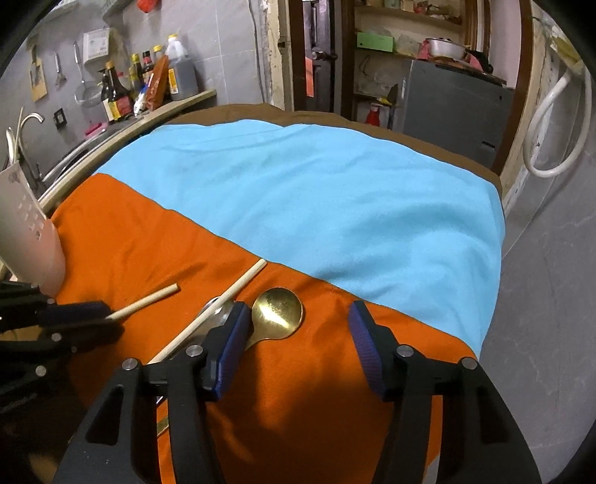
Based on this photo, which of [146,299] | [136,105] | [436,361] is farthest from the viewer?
[136,105]

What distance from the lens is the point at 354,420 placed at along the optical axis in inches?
3.14

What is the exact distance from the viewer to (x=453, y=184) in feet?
0.46

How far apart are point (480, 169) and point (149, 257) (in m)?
0.31

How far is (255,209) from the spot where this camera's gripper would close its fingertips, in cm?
7.4

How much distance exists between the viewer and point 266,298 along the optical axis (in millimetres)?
118

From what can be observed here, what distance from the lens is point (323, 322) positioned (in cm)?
11.0

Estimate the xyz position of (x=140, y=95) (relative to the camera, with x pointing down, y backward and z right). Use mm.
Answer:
(-546, -534, -555)

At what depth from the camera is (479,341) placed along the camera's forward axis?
10.5 centimetres

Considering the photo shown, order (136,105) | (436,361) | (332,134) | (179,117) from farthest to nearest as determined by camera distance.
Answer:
(136,105) > (179,117) > (332,134) > (436,361)

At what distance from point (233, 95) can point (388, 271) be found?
0.73m

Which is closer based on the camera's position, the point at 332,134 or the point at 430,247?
the point at 430,247

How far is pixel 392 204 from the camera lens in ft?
0.46

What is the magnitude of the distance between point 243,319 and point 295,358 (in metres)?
0.03

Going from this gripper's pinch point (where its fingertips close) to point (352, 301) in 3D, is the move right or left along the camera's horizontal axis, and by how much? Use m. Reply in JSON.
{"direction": "right", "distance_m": 0.029}

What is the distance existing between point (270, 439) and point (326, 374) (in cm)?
4.2

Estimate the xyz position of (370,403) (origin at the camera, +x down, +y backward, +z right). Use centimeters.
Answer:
(7.2, -8.4, 3.5)

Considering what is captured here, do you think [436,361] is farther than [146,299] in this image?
No

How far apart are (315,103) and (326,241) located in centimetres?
126.8

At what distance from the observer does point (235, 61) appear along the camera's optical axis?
19.60 inches

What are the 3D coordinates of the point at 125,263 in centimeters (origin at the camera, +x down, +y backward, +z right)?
(1.1, -13.7, -12.8)

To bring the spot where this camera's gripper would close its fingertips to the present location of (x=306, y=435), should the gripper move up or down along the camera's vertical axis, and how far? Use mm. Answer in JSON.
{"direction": "down", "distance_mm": 48}

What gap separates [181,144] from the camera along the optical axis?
22.7cm

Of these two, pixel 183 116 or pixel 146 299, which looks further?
pixel 183 116

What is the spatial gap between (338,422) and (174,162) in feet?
0.84

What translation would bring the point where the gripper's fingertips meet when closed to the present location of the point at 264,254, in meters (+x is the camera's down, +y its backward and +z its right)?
(-0.033, -0.008, -0.020)

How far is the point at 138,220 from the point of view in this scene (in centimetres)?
16.4
